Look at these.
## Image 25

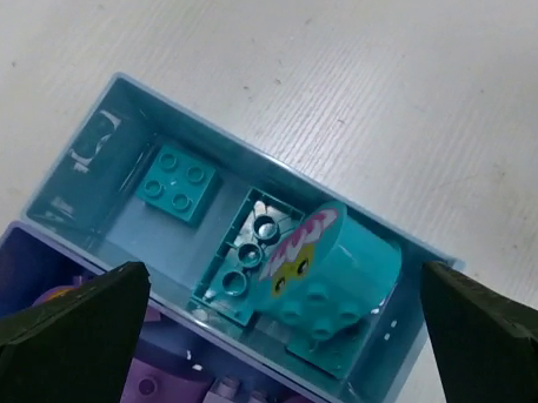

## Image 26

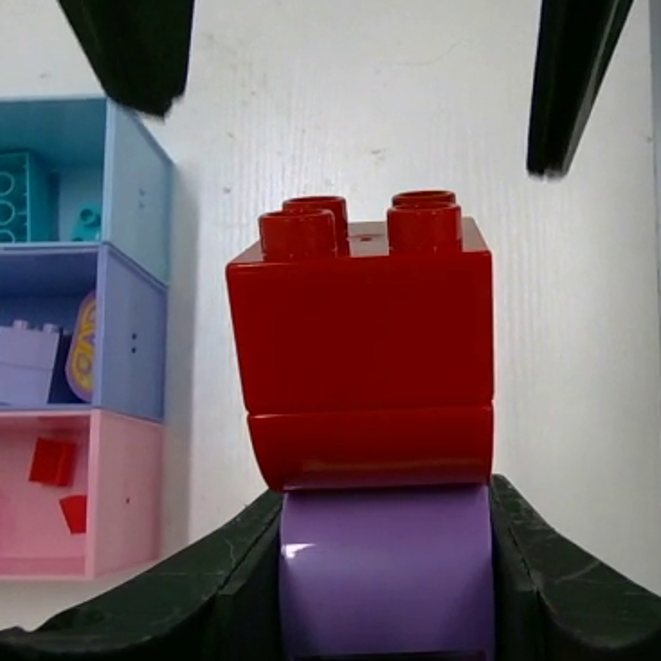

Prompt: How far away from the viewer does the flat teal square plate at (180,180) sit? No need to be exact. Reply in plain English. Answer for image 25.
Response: The depth of the flat teal square plate at (180,180) is 24 cm.

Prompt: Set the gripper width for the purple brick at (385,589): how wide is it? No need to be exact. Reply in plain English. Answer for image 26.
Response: The width of the purple brick at (385,589) is 3 cm.

